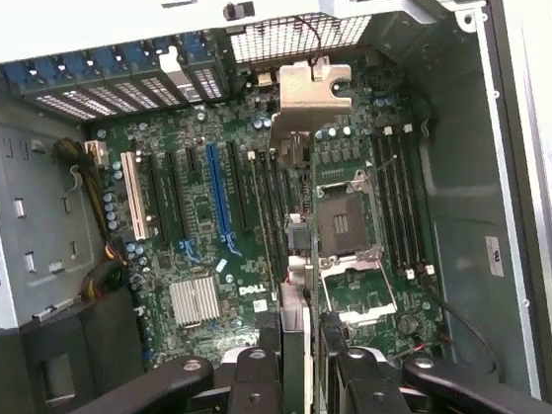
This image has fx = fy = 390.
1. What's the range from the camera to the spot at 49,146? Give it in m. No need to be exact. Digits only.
0.32
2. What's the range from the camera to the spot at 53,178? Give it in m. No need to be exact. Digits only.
0.32
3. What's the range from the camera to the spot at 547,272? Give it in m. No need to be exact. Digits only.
0.42
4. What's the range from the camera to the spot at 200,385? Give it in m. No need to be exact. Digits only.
0.09
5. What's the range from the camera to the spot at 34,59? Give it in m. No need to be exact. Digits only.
0.27
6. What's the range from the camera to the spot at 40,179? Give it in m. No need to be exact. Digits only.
0.30
